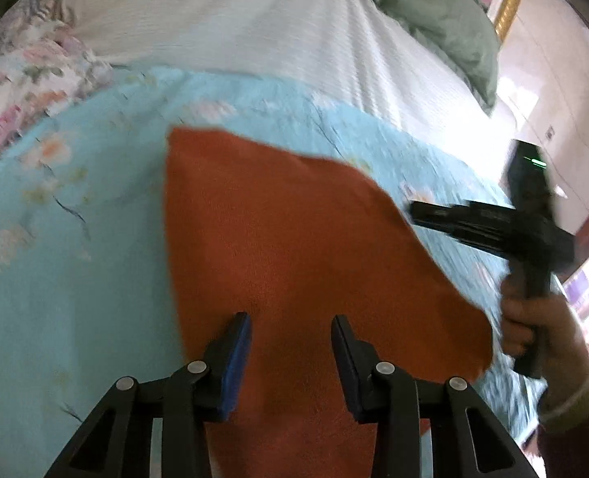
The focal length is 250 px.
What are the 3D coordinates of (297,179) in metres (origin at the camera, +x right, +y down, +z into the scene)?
(0.003, -0.056, 0.233)

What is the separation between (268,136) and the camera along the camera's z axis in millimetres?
329

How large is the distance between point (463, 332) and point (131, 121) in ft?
1.47

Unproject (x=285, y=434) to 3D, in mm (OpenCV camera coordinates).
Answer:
(-5, 105, 105)

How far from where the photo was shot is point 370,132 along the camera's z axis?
0.47 m

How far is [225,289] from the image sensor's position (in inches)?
5.62

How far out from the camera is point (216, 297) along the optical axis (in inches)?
5.41

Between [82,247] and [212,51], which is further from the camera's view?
[212,51]

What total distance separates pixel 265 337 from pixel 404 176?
1.278 feet

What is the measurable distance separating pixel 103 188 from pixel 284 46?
41.7cm

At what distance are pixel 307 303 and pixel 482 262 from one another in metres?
0.34

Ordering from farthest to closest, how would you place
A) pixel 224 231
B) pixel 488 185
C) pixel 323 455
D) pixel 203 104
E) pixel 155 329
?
pixel 488 185 > pixel 203 104 > pixel 224 231 > pixel 155 329 > pixel 323 455

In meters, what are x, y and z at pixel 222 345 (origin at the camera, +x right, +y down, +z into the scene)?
(-0.028, 0.042, 0.090)

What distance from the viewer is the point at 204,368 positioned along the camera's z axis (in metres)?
0.07

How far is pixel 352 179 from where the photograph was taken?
26.6 centimetres

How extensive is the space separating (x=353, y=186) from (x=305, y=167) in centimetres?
5.5

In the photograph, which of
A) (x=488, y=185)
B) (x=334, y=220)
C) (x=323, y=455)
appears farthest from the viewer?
(x=488, y=185)

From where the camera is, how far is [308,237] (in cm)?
19.3

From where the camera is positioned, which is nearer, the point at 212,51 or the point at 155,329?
the point at 155,329

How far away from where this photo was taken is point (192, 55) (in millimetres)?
361

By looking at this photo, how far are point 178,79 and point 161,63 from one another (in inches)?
3.30

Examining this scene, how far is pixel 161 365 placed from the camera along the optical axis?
0.12 metres

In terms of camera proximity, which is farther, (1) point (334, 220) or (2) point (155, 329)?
(1) point (334, 220)
